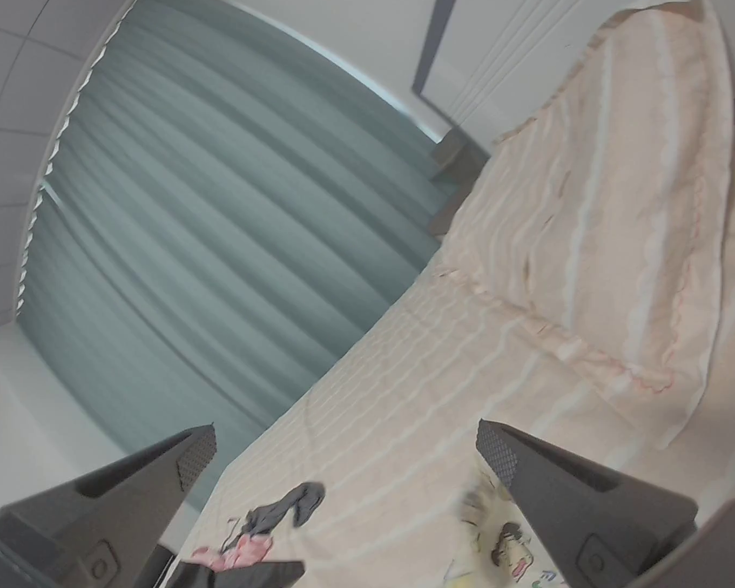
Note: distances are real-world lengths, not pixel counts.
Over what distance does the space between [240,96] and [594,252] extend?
155.4 cm

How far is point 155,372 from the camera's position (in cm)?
149.4

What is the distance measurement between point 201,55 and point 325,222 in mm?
1188

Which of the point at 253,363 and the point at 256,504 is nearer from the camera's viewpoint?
the point at 256,504

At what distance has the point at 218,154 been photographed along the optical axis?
119.1 cm

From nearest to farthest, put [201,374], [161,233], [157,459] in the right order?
[157,459] < [161,233] < [201,374]

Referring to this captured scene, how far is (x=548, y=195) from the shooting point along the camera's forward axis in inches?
12.86

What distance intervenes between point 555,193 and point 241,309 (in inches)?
55.86

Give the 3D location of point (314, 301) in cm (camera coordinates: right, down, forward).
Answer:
(-26.4, 3.8, 136.7)

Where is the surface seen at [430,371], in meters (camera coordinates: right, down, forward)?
(0.114, 0.138, 0.490)

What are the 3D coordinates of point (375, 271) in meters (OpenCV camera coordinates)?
(0.037, -0.108, 1.334)

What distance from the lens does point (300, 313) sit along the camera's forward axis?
1.383 metres

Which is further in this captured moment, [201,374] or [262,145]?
[201,374]

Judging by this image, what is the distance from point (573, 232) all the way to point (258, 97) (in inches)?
57.73

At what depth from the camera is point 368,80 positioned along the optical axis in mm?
1100

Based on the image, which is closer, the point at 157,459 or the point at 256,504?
the point at 157,459

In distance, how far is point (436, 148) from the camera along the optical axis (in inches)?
46.11

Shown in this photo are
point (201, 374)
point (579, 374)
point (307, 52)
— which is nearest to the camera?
point (579, 374)

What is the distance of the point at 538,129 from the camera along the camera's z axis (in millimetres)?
445

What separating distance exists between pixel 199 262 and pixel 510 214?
4.734 feet

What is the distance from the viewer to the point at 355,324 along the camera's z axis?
139.0cm

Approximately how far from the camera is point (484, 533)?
0.646ft

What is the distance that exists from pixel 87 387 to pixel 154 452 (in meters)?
2.791
